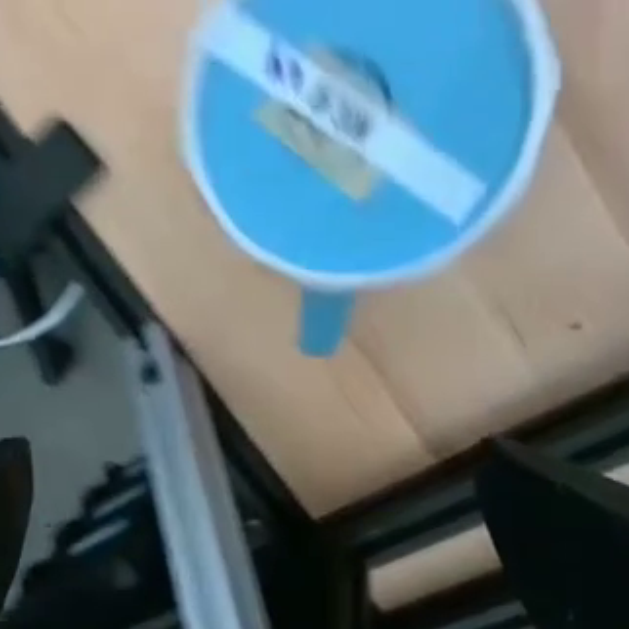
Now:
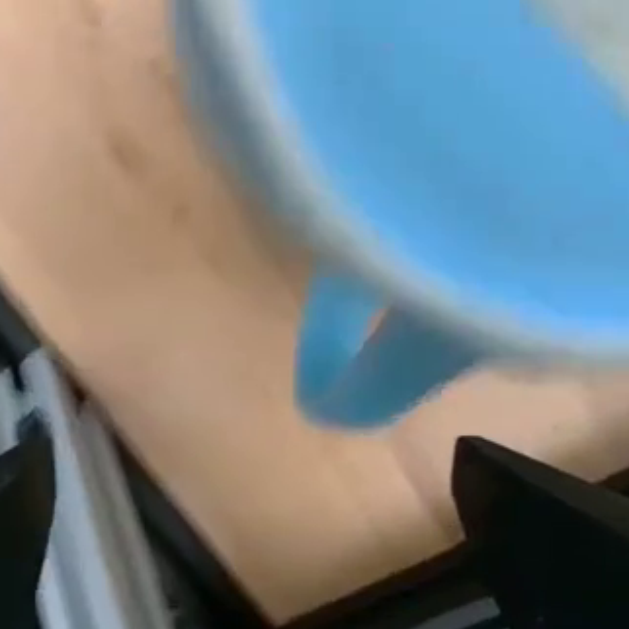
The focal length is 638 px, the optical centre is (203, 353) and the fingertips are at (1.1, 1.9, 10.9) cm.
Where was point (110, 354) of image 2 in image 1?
[196, 321]
